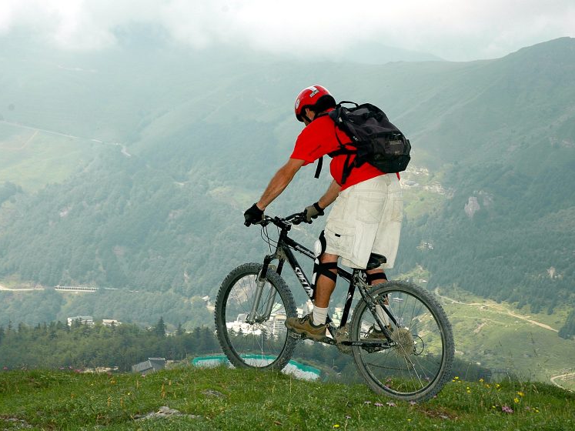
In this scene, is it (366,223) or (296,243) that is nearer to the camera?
(366,223)

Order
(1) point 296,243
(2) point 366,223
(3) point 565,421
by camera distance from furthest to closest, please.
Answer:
(1) point 296,243, (2) point 366,223, (3) point 565,421

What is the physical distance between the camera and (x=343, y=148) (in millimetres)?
7788

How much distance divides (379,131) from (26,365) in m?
9.97

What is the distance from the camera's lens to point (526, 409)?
8498 millimetres

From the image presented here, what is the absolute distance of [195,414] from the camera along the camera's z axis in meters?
7.14

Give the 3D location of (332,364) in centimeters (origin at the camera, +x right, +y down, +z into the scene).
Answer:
(484, 1587, 6677)

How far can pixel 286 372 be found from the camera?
10391mm

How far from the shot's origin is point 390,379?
28.2 feet

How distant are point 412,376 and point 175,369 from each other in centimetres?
461

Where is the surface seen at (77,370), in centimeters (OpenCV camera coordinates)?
(-433, 320, 1290)

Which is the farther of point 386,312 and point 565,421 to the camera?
point 386,312

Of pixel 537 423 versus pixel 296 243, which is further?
pixel 296 243

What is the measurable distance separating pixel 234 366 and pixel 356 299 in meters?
3.30

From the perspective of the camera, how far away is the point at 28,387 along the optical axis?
11.5m

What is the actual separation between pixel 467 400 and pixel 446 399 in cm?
38

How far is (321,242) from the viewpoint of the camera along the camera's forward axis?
8.20 m

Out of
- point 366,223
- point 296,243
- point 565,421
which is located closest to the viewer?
point 565,421

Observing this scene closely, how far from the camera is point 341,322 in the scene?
8.54 metres

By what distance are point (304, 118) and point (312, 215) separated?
151 cm

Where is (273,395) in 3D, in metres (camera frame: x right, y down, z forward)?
(-0.18, 2.33, 8.08)

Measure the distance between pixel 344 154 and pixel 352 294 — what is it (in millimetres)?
1812

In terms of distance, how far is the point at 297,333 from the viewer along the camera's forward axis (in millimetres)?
9079
